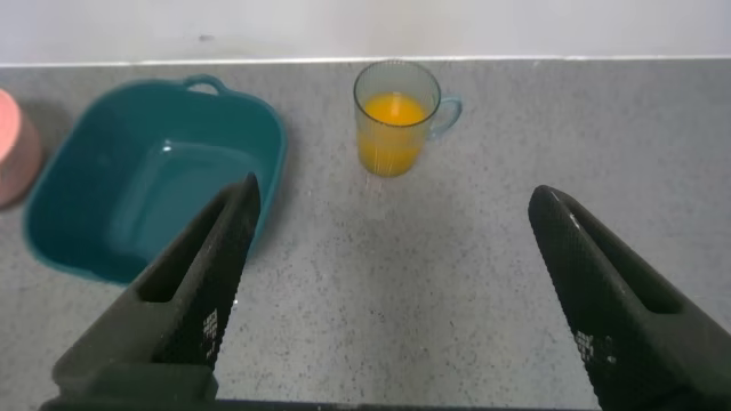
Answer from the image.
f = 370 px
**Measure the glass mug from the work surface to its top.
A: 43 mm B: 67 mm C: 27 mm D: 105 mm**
D

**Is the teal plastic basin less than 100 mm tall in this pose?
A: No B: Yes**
B

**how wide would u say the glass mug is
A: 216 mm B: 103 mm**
B

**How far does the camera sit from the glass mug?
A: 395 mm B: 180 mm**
A

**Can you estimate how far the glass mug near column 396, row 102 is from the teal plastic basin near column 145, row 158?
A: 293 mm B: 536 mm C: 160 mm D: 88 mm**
A

